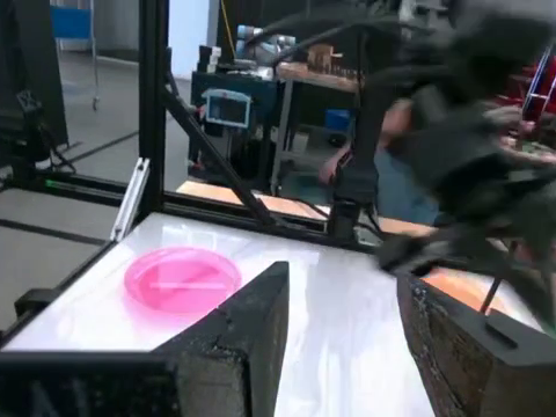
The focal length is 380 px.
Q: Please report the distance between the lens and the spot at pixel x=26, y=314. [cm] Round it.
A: 45 centimeters
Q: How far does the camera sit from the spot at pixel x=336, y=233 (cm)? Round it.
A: 68 centimeters
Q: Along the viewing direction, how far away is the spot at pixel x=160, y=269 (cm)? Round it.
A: 55 centimeters
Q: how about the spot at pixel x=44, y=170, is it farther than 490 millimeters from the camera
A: yes
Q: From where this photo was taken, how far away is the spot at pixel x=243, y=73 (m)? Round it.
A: 2.57 meters
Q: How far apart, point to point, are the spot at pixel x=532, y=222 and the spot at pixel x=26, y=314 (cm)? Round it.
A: 51 centimeters
